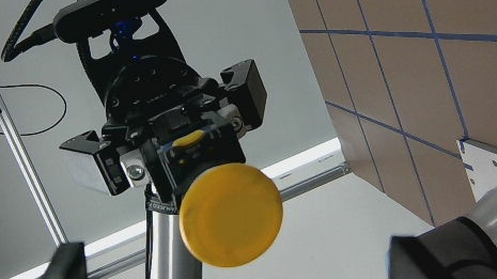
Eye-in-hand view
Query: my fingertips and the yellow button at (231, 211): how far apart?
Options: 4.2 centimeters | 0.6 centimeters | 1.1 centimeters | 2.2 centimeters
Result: 2.2 centimeters
